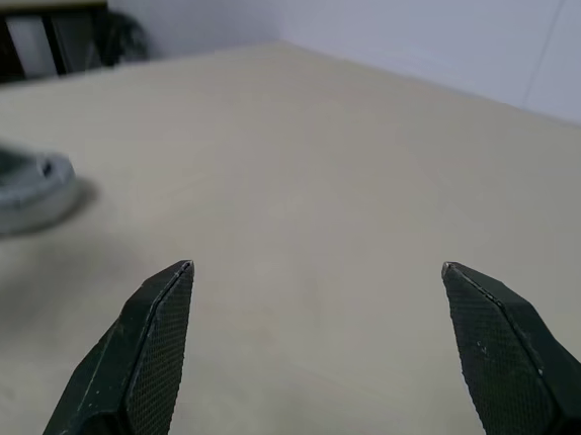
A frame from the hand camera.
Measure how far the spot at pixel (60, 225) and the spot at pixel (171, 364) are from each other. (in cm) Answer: 28.8cm
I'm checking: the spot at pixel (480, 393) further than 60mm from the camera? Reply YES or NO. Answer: YES
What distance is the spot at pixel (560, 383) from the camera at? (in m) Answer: 0.066m
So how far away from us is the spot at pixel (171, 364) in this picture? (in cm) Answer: 8.3cm
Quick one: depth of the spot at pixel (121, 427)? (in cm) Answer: 6.1cm
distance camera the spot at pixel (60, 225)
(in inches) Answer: 12.6in
